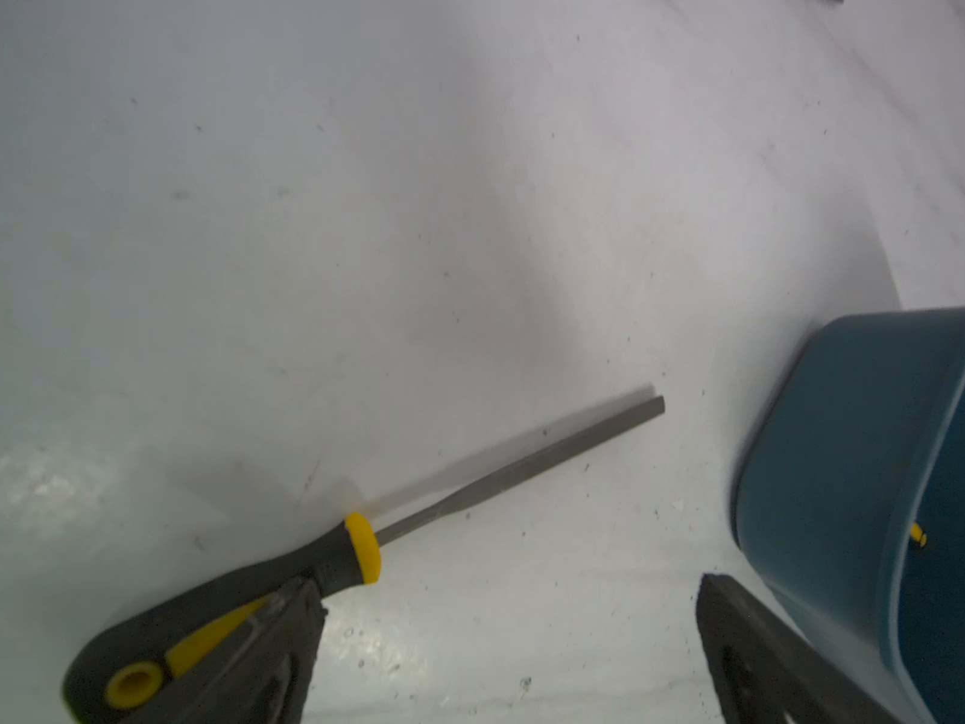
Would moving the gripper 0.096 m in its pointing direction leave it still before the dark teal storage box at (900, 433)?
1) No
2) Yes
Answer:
1) No
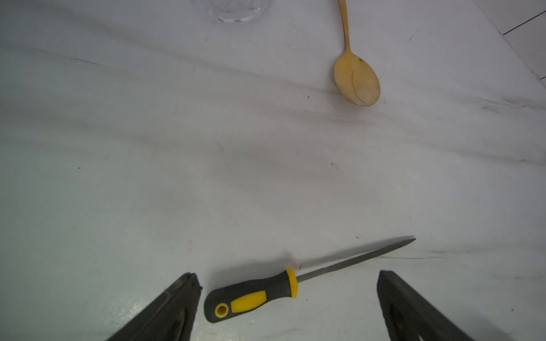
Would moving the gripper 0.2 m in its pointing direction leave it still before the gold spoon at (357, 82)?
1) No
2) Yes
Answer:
1) No
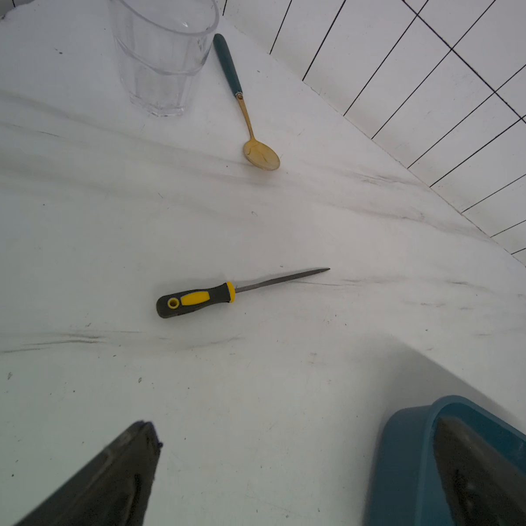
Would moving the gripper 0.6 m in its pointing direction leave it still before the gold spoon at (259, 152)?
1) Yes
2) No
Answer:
2) No
